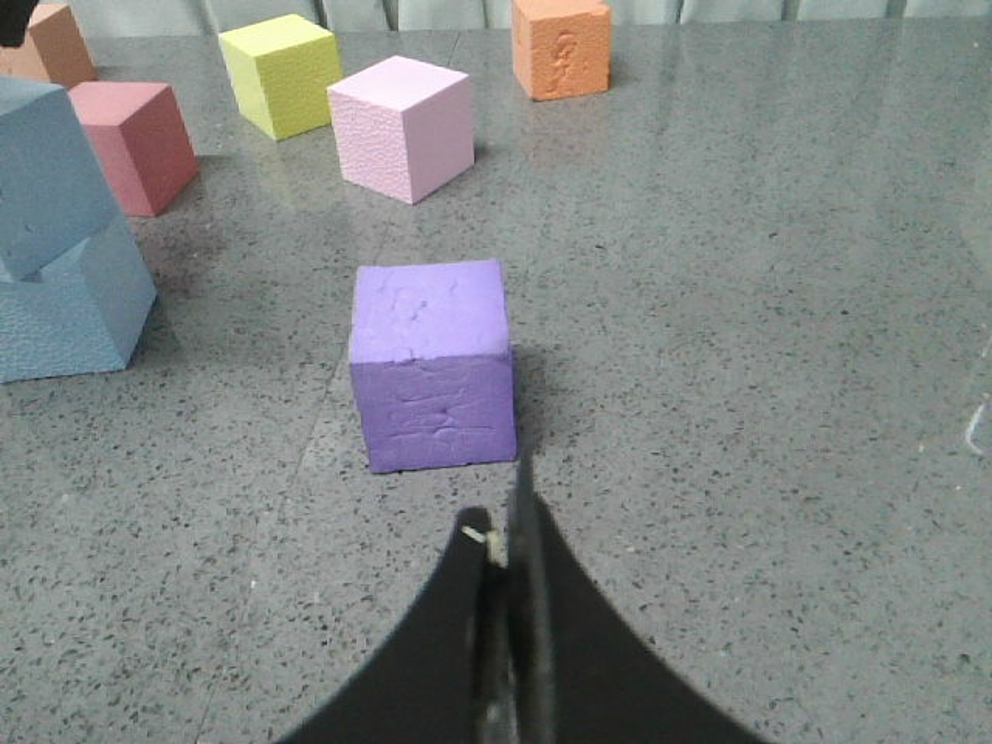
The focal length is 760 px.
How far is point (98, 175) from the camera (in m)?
0.344
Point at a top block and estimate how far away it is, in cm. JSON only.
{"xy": [560, 34], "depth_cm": 54.0}
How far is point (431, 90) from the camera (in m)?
0.445
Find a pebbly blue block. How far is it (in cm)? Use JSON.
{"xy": [56, 200], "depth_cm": 32.4}
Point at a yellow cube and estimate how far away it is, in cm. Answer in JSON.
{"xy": [284, 61], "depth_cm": 51.5}
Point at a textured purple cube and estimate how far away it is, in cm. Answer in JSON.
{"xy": [428, 355], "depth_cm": 26.9}
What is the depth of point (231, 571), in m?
0.275
